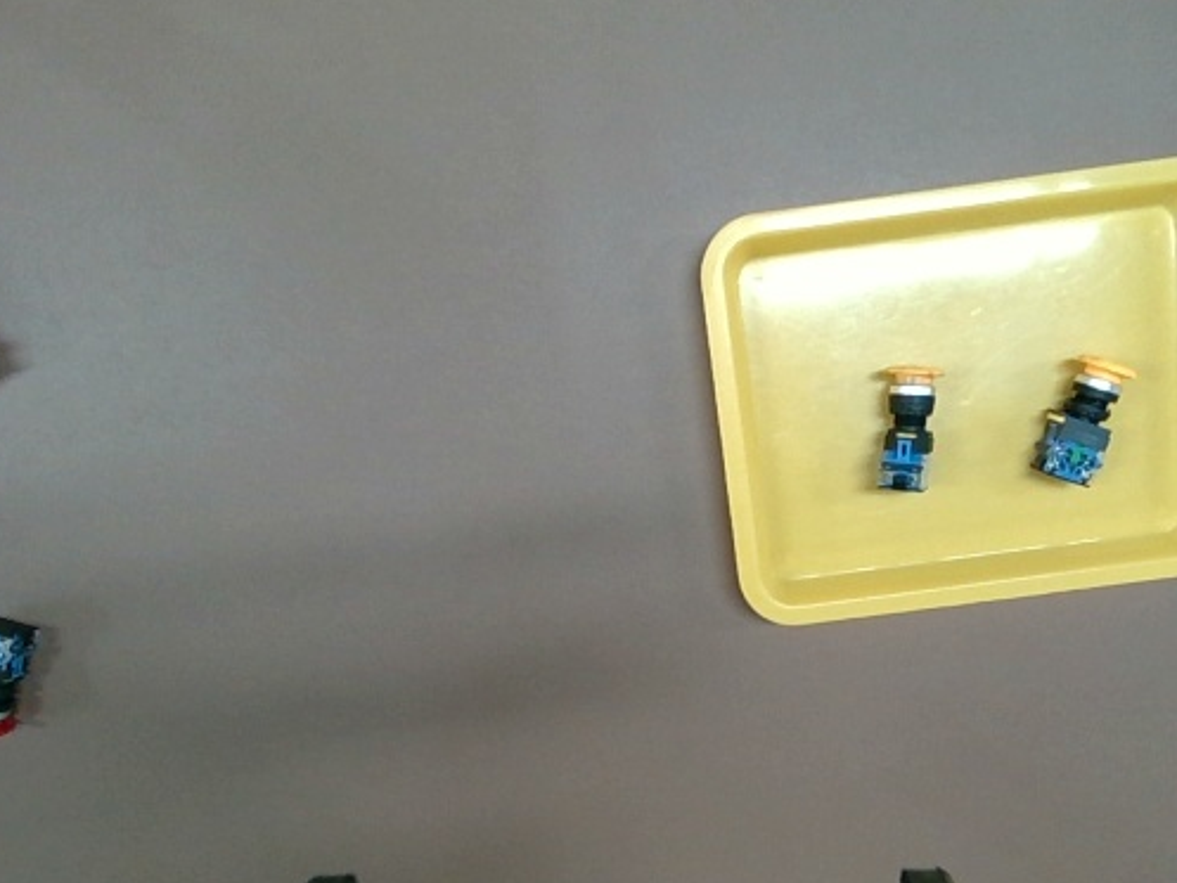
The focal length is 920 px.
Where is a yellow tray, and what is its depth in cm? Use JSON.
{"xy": [1000, 280], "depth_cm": 59.1}
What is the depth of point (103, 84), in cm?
56.9
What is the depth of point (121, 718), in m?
0.661
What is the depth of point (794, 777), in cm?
66.6
